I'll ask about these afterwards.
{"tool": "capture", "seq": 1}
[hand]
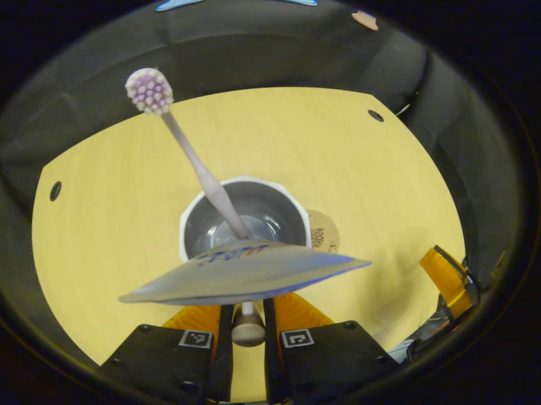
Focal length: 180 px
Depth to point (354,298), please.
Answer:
184 mm
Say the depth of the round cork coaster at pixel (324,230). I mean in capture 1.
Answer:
214 mm
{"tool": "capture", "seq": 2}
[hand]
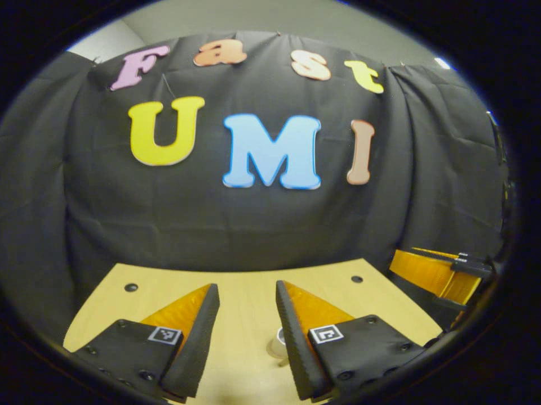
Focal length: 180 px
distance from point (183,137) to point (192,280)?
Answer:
517 mm
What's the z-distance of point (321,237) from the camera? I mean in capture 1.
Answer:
211 mm
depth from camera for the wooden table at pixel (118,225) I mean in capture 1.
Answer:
179 mm
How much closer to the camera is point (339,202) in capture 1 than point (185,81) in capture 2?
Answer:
193 mm
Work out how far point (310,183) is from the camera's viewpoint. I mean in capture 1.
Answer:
239 mm
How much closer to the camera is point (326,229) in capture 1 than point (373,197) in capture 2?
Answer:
439 mm
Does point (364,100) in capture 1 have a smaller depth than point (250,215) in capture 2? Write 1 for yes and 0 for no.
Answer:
1
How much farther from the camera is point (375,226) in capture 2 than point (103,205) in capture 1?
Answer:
510 mm
